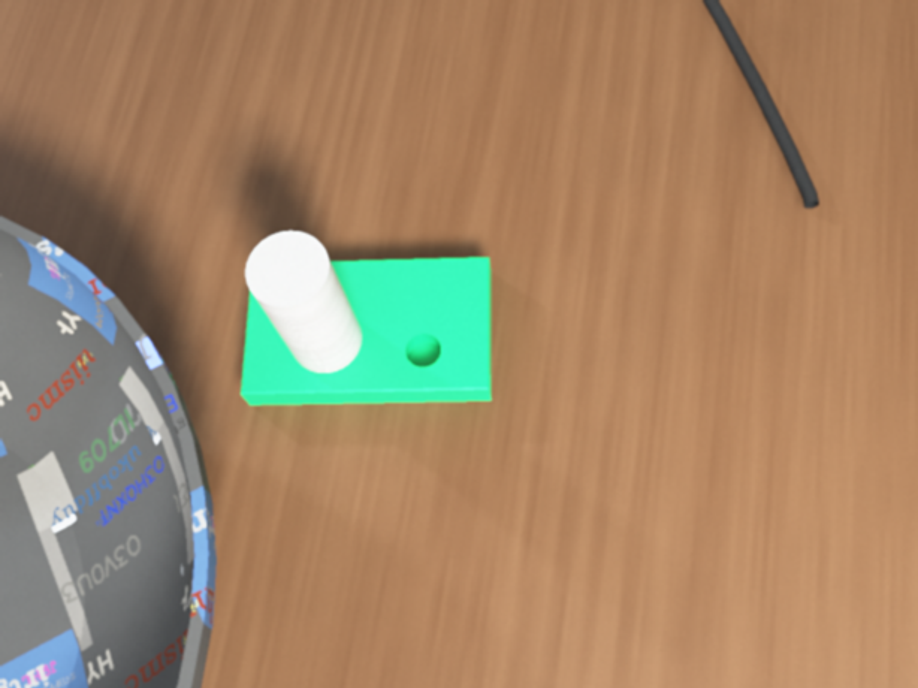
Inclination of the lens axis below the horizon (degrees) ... 68
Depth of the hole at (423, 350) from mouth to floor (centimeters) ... 0.6
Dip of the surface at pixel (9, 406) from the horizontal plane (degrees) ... 26
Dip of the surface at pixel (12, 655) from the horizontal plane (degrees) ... 0
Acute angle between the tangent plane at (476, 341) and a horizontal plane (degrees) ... 0
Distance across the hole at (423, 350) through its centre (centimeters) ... 1.0
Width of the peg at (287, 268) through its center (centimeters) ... 1.9
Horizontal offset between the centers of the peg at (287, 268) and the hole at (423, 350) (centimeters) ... 2.6
